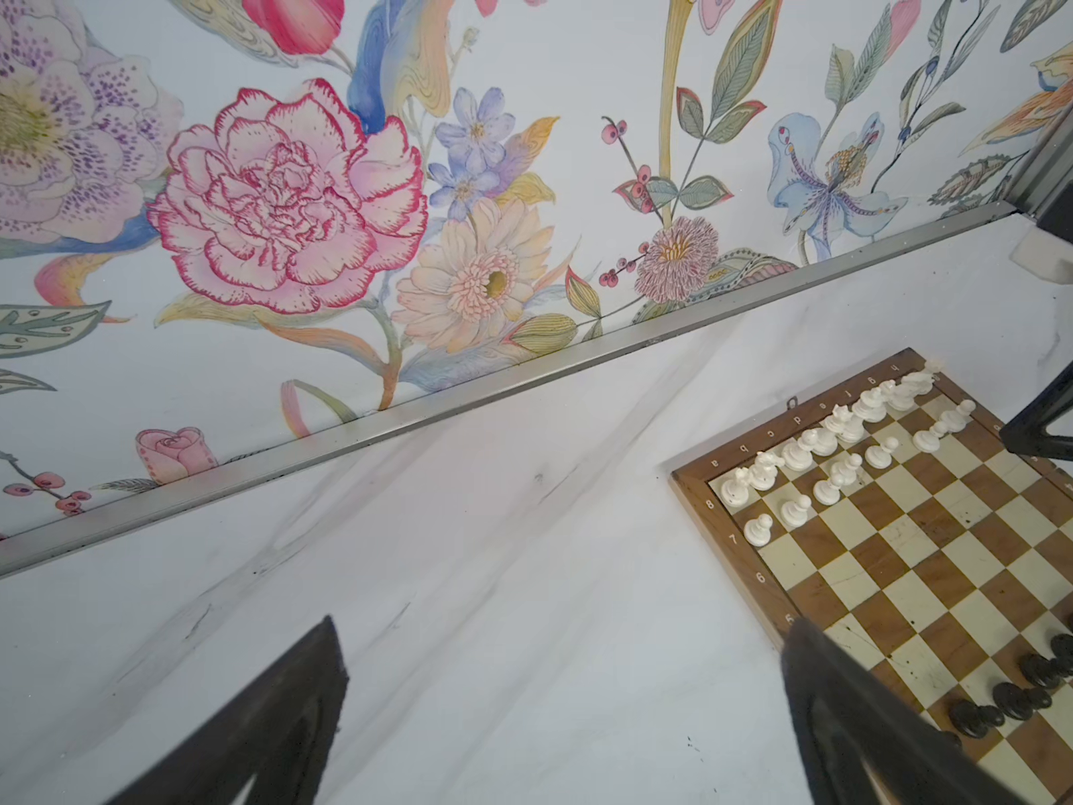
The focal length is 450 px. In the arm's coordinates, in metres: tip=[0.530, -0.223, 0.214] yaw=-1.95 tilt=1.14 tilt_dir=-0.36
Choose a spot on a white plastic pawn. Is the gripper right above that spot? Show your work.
White plastic pawn: pixel (795, 510)
Where the gripper would land: (573, 732)
Gap right in the picture ≈ 0.147 m
Gap up in the picture ≈ 0.108 m
Picture right, in the arm's axes = (cos(yaw), sin(yaw)) = (cos(-1.95), sin(-1.95)) = (-0.370, -0.929)
Picture up, in the arm's axes = (-sin(yaw), cos(yaw)) = (0.929, -0.370)
Move = gap right · picture right + gap up · picture up = 0.147 · (-0.370, -0.929) + 0.108 · (0.929, -0.370) = (0.046, -0.177) m
Goal = tip + move = (0.530, -0.223) + (0.046, -0.177) = (0.576, -0.400) m
Length of the move = √(0.046² + (-0.177)²) = 0.183 m
Lined up (within 0.02 m)? 0.183 ≥ 0.02, so no
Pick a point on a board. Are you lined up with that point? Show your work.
Board: pixel (943, 571)
Where the gripper would land: (573, 732)
Gap right in the picture ≈ 0.229 m
Gap up in the picture ≈ 0.072 m
Picture right, in the arm's axes = (cos(yaw), sin(yaw)) = (cos(-1.95), sin(-1.95)) = (-0.370, -0.929)
Picture up, in the arm's axes = (-sin(yaw), cos(yaw)) = (0.929, -0.370)
Move = gap right · picture right + gap up · picture up = 0.229 · (-0.370, -0.929) + 0.072 · (0.929, -0.370) = (-0.018, -0.239) m
Goal = tip + move = (0.530, -0.223) + (-0.018, -0.239) = (0.512, -0.462) m
Length of the move = √((-0.018)² + (-0.239)²) = 0.240 m
Lined up (within 0.02 m)? 0.240 ≥ 0.02, so no
